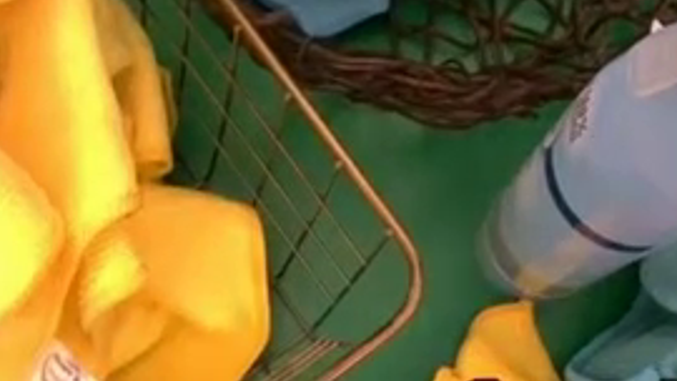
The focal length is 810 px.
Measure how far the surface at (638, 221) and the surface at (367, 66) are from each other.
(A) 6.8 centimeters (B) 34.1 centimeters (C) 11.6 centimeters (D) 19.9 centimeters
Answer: C
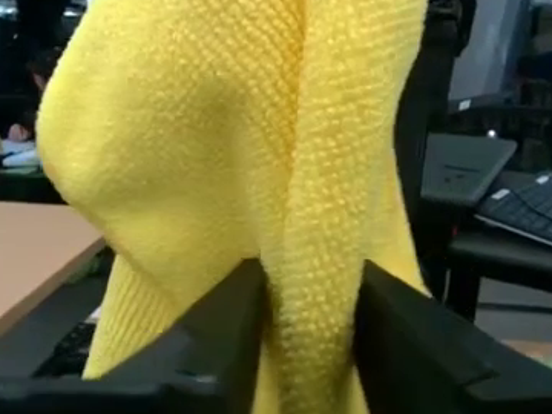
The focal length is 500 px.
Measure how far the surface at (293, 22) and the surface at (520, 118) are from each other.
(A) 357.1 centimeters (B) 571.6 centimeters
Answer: A
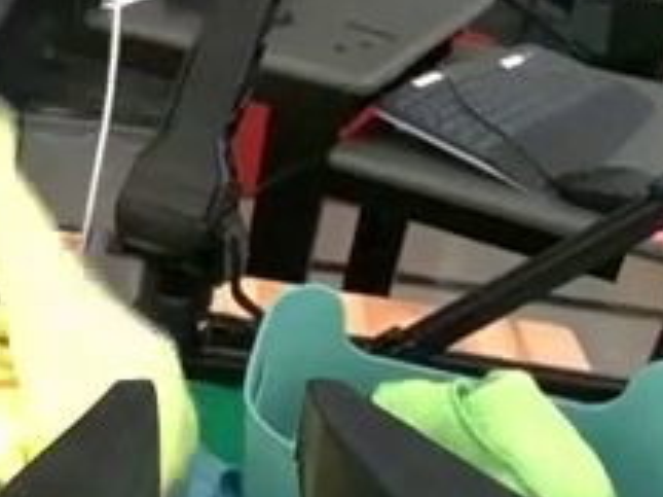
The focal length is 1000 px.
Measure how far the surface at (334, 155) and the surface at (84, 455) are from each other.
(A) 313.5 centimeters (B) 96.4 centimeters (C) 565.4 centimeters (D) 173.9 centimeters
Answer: B
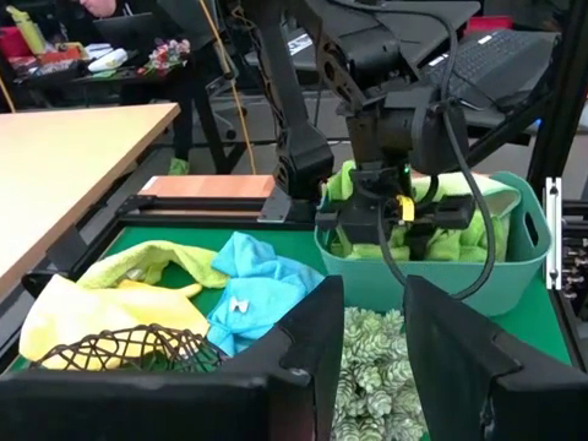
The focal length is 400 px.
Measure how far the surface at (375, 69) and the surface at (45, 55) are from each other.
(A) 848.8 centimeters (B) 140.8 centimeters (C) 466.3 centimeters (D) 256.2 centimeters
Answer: D
